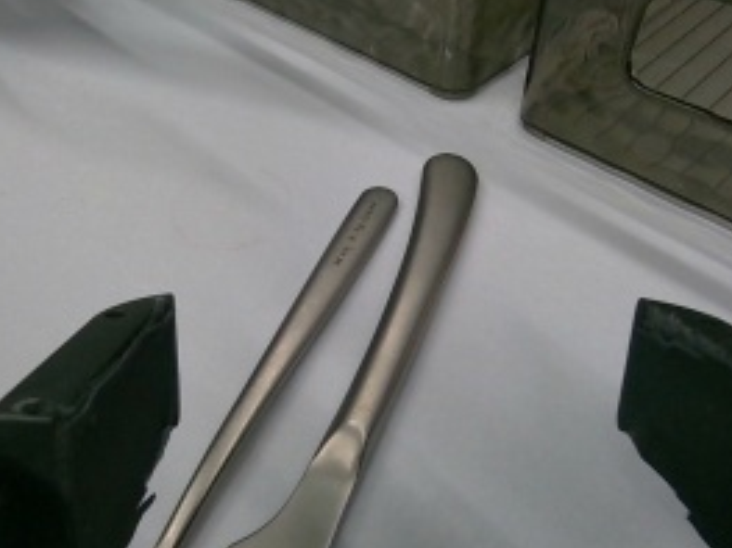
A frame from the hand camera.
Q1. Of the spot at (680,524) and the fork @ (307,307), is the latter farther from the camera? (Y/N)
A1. Y

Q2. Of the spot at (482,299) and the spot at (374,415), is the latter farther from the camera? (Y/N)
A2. N

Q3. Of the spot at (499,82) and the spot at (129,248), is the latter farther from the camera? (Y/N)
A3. N

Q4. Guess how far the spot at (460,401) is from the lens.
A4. It's roughly 14.8 cm from the lens.

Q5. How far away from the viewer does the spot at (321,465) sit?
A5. Close to 13.6 cm.

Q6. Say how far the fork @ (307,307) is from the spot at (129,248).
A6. I'd say 6.3 cm.

